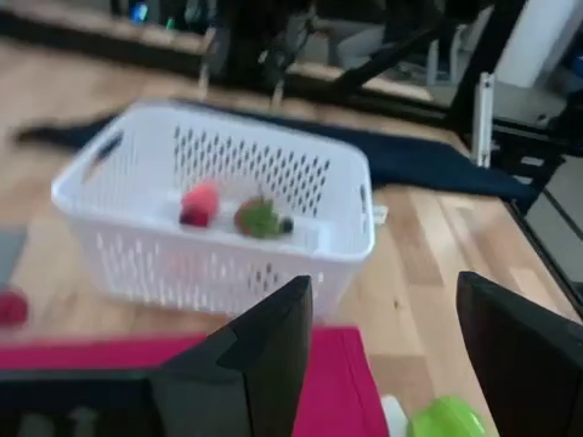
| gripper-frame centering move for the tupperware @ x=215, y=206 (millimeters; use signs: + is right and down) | (-128, 51) |
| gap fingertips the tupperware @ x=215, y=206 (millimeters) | 275 |
